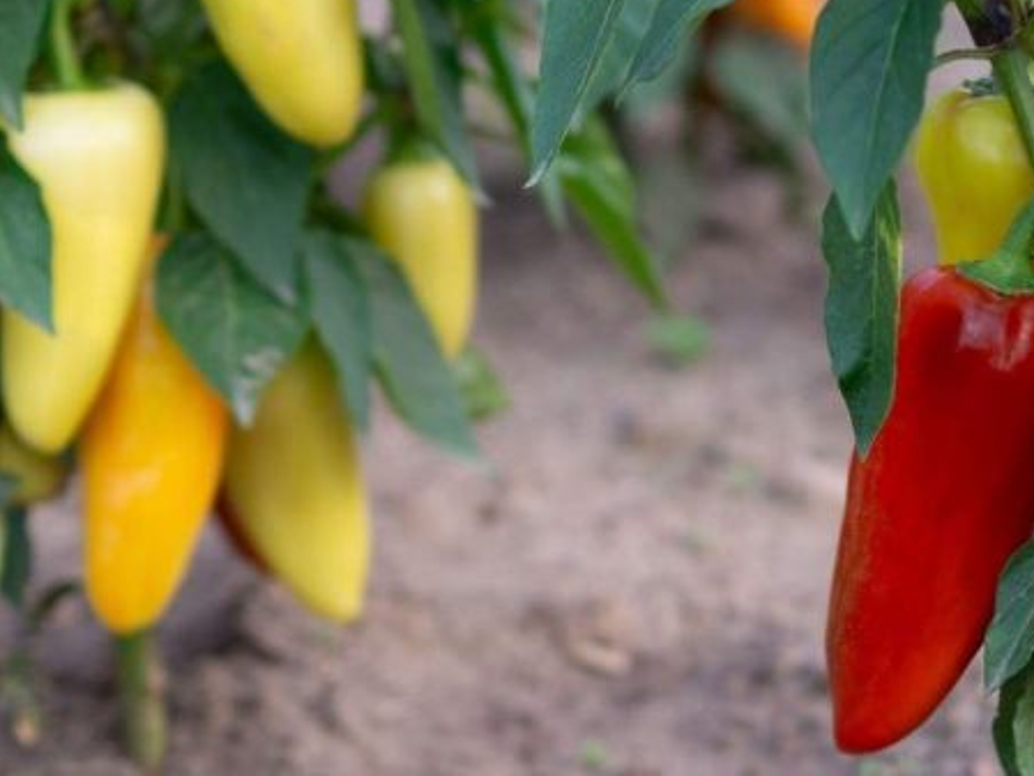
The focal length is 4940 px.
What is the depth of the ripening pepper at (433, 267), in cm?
145.6
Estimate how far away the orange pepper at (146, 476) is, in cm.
140.4
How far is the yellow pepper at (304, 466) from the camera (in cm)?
146.0
